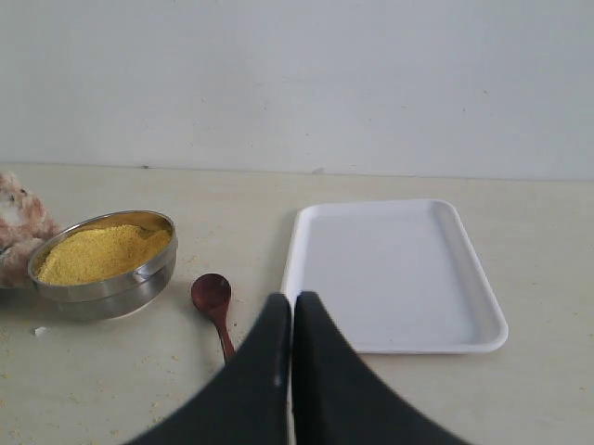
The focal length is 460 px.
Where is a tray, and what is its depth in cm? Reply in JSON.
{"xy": [393, 268], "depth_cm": 48.3}
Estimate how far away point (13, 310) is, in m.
0.486
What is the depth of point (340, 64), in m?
0.627
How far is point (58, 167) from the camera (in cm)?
87.6
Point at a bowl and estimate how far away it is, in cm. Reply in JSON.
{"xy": [114, 297], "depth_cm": 41.8}
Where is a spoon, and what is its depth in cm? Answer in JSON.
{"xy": [211, 289], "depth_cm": 46.4}
